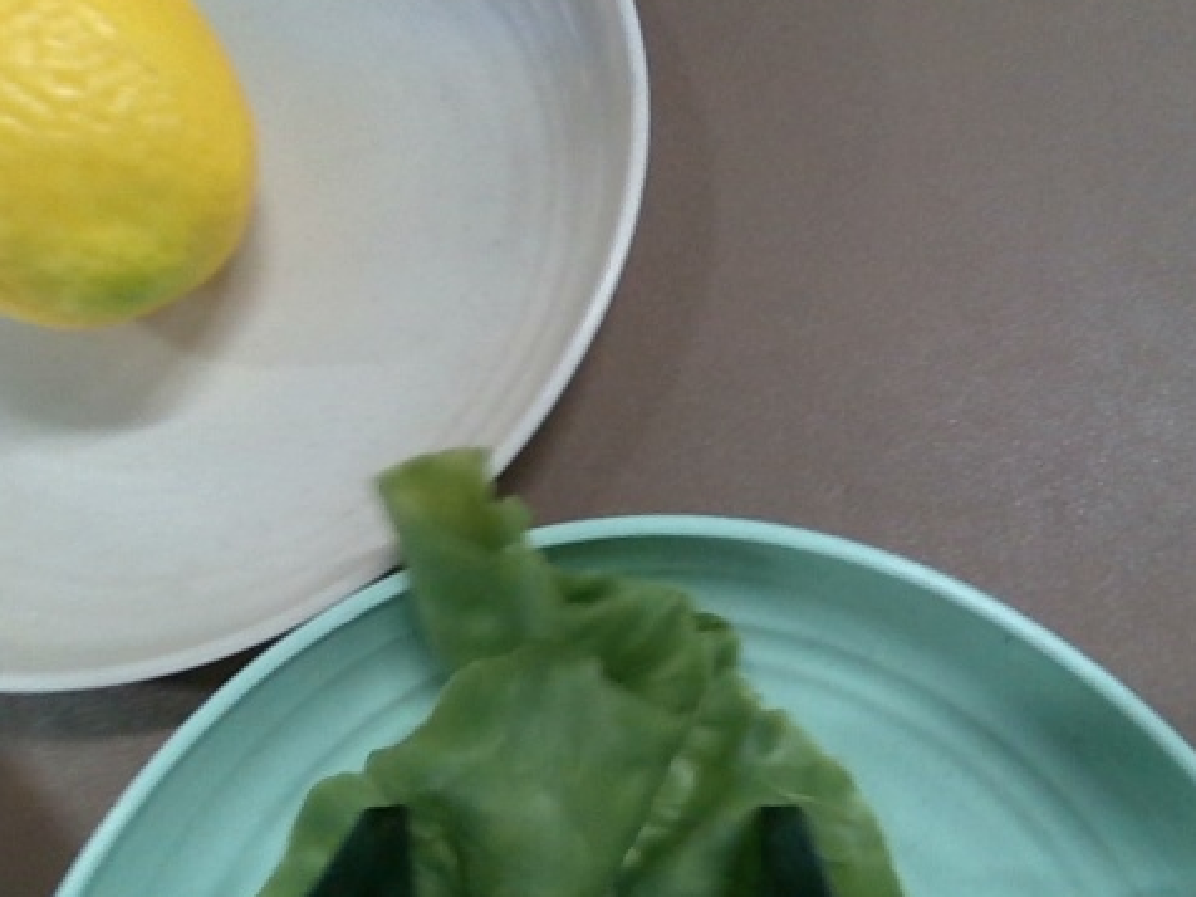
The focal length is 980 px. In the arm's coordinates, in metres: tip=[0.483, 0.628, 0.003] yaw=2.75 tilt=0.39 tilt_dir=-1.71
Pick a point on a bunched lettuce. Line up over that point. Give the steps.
Bunched lettuce: pixel (581, 815)
Where the gripper would land: (582, 842)
Offset right in the image ≈ 0.004 m
Offset up in the image ≈ 0.006 m
Image right, in the arm's axes = (cos(yaw), sin(yaw)) = (cos(2.75), sin(2.75)) = (-0.924, 0.382)
Image up, in the arm's axes = (-sin(yaw), cos(yaw)) = (-0.382, -0.924)
Move = offset right × image right + offset up × image up = 0.004 × (-0.924, 0.382) + 0.006 × (-0.382, -0.924) = (-0.006, -0.004) m
Goal = tip + move = (0.483, 0.628) + (-0.006, -0.004) = (0.477, 0.624) m
Distance to move = √((-0.006)² + (-0.004)²) = 0.007 m
Lined up to begin with (within 0.02 m)? 0.007 < 0.02, so yes
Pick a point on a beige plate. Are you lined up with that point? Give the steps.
Beige plate: pixel (440, 260)
Where the gripper would land: (582, 842)
Offset right in the image ≈ -0.027 m
Offset up in the image ≈ 0.107 m
Image right, in the arm's axes = (cos(yaw), sin(yaw)) = (cos(2.75), sin(2.75)) = (-0.924, 0.382)
Image up, in the arm's axes = (-sin(yaw), cos(yaw)) = (-0.382, -0.924)
Move = offset right × image right + offset up × image up = -0.027 × (-0.924, 0.382) + 0.107 × (-0.382, -0.924) = (-0.016, -0.109) m
Goal = tip + move = (0.483, 0.628) + (-0.016, -0.109) = (0.467, 0.519) m
Distance to move = √((-0.016)² + (-0.109)²) = 0.110 m
Lined up (within 0.02 m)? 0.110 ≥ 0.02, so no
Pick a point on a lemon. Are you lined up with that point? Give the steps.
Lemon: pixel (38, 109)
Where the gripper would land: (582, 842)
Offset right in the image ≈ -0.070 m
Offset up in the image ≈ 0.105 m
Image right, in the arm's axes = (cos(yaw), sin(yaw)) = (cos(2.75), sin(2.75)) = (-0.924, 0.382)
Image up, in the arm's axes = (-sin(yaw), cos(yaw)) = (-0.382, -0.924)
Move = offset right × image right + offset up × image up = -0.070 × (-0.924, 0.382) + 0.105 × (-0.382, -0.924) = (0.025, -0.124) m
Goal = tip + move = (0.483, 0.628) + (0.025, -0.124) = (0.508, 0.504) m
Distance to move = √(0.025² + (-0.124)²) = 0.126 m
Lined up (within 0.02 m)? 0.126 ≥ 0.02, so no
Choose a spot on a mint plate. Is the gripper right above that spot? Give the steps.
Mint plate: pixel (1043, 762)
Where the gripper would land: (582, 842)
Offset right in the image ≈ 0.075 m
Offset up in the image ≈ 0.012 m
Image right, in the arm's axes = (cos(yaw), sin(yaw)) = (cos(2.75), sin(2.75)) = (-0.924, 0.382)
Image up, in the arm's axes = (-sin(yaw), cos(yaw)) = (-0.382, -0.924)
Move = offset right × image right + offset up × image up = 0.075 × (-0.924, 0.382) + 0.012 × (-0.382, -0.924) = (-0.074, 0.018) m
Goal = tip + move = (0.483, 0.628) + (-0.074, 0.018) = (0.409, 0.646) m
Distance to move = √((-0.074)² + 0.018²) = 0.076 m
Lined up (within 0.02 m)? 0.076 ≥ 0.02, so no
